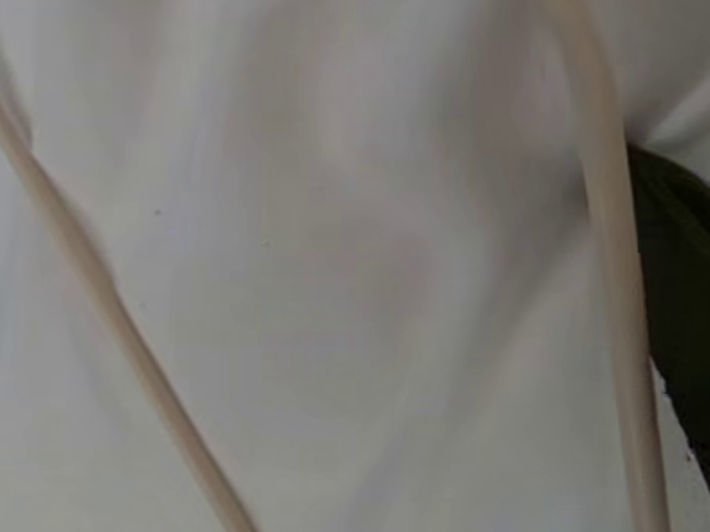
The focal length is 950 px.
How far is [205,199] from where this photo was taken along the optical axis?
13.9 centimetres

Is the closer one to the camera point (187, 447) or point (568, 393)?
point (568, 393)

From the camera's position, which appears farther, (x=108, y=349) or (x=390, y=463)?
(x=108, y=349)

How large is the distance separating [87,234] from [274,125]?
0.172ft

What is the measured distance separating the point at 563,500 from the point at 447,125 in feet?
0.150

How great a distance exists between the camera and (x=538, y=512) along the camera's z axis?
4.72 inches

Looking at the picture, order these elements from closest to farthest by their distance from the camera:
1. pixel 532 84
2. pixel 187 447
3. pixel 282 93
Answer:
pixel 532 84
pixel 282 93
pixel 187 447

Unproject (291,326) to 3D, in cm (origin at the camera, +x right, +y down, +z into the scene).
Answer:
(-1.0, 0.9, 13.6)

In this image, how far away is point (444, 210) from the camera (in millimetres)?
114

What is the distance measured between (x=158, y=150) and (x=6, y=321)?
71 mm

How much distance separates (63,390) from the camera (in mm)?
182

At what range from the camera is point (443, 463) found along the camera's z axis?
0.126m

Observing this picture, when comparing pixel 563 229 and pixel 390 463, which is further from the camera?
pixel 390 463

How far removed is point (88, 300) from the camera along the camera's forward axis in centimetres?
16.7

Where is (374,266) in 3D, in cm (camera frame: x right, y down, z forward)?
(0.2, 0.0, 12.3)

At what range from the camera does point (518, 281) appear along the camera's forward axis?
11.2cm

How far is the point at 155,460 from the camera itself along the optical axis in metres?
0.168

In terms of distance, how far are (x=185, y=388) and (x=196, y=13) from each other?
62 mm

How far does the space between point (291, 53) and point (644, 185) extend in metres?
0.046

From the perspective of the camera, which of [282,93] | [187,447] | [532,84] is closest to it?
[532,84]

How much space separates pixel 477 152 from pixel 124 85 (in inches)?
2.45

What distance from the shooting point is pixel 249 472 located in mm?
152

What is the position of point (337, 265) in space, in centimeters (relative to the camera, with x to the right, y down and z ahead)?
(-0.3, 0.0, 12.7)
